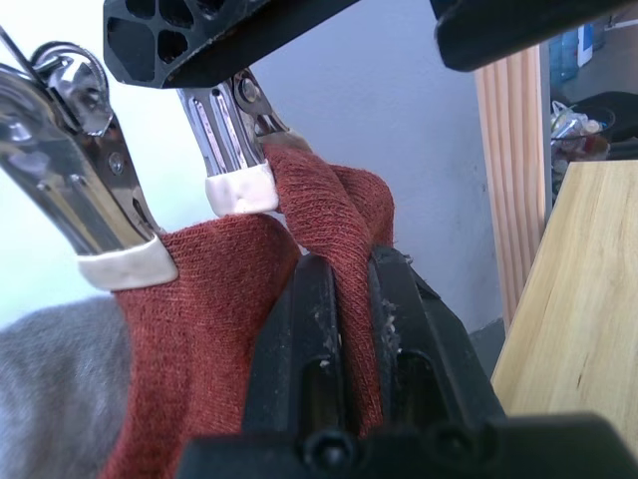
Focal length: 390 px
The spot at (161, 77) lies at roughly three inches from the camera.
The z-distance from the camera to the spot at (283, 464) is two inches.
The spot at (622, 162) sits fourteen inches from the camera.
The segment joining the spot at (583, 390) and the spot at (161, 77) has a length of nine inches.
